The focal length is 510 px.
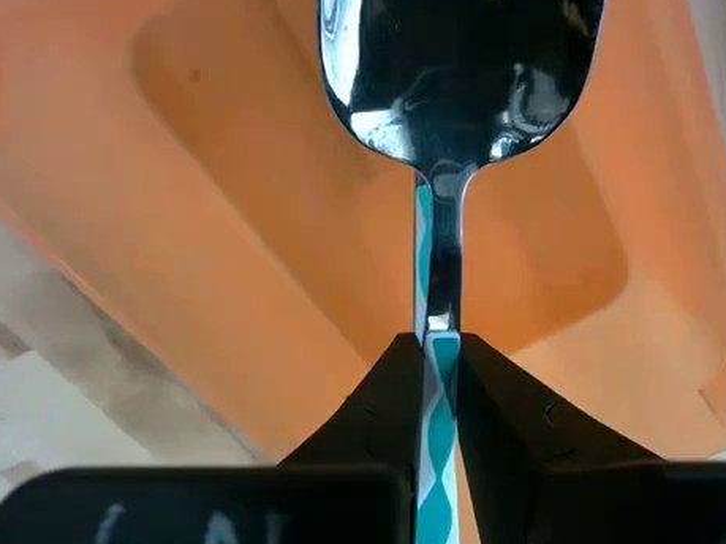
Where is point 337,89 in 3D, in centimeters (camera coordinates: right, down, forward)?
(-0.4, -2.8, 7.9)

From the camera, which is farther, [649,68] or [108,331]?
[108,331]

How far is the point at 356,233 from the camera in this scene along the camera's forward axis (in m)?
0.18

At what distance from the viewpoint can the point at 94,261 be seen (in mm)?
182

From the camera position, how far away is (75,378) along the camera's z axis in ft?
0.69

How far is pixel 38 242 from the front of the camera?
0.18 m

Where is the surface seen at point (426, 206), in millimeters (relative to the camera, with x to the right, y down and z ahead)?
(11, -11, 86)

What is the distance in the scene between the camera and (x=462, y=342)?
0.329 feet

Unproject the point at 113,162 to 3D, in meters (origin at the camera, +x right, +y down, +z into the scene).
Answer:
(-0.077, -0.034, 0.165)

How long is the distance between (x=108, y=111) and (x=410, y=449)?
14.3 cm

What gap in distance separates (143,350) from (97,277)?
34mm

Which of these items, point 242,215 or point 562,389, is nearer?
point 242,215

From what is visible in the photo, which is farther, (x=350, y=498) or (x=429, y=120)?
(x=429, y=120)

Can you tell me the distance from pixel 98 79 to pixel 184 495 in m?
0.15

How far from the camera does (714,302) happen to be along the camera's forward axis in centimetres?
19.4

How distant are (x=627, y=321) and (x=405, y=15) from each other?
16.8 centimetres

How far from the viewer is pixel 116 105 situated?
0.16m

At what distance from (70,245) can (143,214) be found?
29mm

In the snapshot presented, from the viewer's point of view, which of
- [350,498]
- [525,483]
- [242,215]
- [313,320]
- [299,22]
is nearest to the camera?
[350,498]

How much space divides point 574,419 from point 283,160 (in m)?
0.12

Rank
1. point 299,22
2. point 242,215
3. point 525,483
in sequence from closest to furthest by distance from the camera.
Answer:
point 525,483, point 299,22, point 242,215

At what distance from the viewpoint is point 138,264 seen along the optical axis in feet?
0.60

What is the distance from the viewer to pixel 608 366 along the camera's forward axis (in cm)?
20.9
